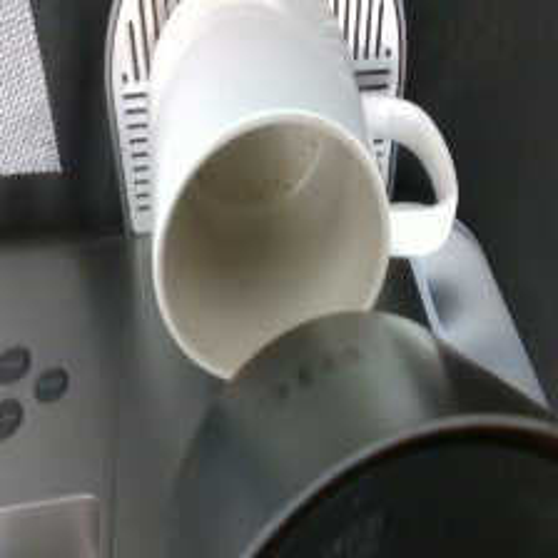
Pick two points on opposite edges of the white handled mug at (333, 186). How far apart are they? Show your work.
Real size ≈ 12.9 cm
Opposite edges: (156, 190), (455, 184)
Size in the image = √((455 - 156)² + (190 - 184)²) = 299 px
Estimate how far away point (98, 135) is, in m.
0.328
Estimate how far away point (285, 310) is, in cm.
29.1
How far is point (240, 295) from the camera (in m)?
0.293
